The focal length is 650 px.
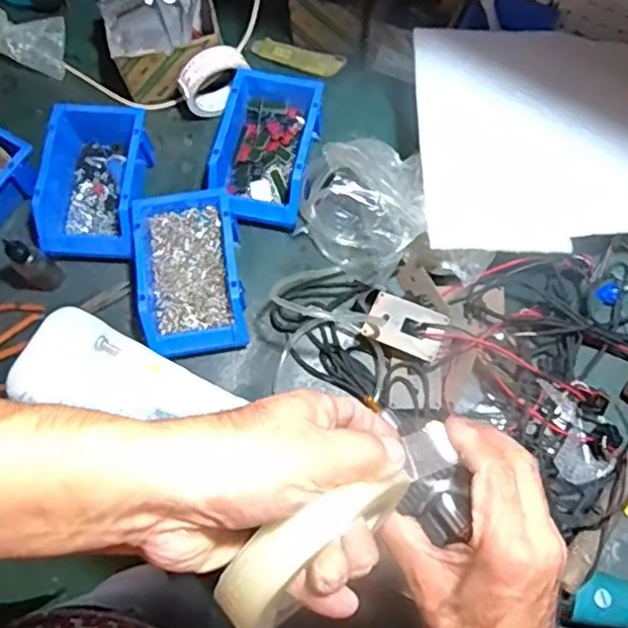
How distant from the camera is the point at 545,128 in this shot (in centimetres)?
75.7

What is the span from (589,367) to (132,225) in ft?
1.858

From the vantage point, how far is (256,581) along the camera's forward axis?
0.986ft

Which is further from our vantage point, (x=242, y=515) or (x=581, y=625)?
(x=581, y=625)

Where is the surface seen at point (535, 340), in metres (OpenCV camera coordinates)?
(0.265, 0.031, 0.763)

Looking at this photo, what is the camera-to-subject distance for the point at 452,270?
753 mm

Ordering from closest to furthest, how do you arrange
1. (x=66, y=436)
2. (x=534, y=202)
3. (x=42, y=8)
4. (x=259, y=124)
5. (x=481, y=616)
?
(x=66, y=436) → (x=481, y=616) → (x=534, y=202) → (x=259, y=124) → (x=42, y=8)

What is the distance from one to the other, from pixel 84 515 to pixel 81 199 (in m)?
0.669

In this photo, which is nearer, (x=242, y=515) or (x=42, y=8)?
(x=242, y=515)

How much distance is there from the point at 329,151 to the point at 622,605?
22.14 inches

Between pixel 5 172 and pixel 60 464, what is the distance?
660mm

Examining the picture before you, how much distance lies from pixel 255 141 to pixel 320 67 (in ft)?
0.497

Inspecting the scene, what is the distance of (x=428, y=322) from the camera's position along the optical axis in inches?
29.14

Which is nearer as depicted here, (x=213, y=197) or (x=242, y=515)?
(x=242, y=515)

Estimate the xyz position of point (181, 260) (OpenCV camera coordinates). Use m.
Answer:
(-0.159, -0.066, 0.789)

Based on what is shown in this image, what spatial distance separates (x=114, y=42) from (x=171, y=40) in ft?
0.243

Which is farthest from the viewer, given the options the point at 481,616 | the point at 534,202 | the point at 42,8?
the point at 42,8

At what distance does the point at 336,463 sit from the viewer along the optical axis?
0.961 ft

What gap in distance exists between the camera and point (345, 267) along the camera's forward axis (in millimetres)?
805

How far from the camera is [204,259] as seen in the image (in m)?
0.789

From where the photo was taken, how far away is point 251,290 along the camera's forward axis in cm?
82.3

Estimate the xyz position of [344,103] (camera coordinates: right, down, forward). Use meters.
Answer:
(0.044, -0.302, 0.915)

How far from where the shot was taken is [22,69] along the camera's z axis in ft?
3.062
